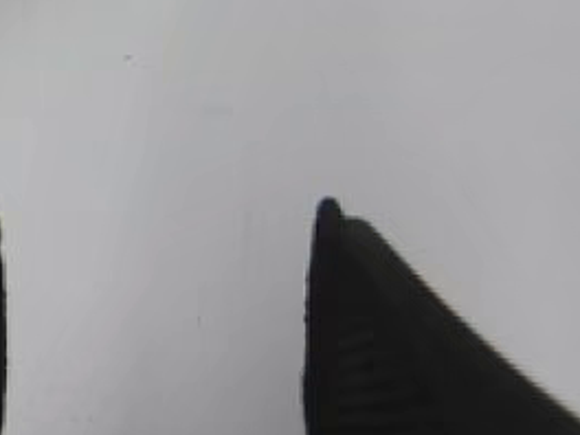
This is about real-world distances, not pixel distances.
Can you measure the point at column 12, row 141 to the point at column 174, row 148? Approx. 58 mm
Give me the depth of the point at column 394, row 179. Approx. 389 mm
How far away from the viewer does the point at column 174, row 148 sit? Approx. 382 mm
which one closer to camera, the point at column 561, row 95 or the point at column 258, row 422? The point at column 258, row 422
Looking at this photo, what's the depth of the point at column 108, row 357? Approx. 345 mm
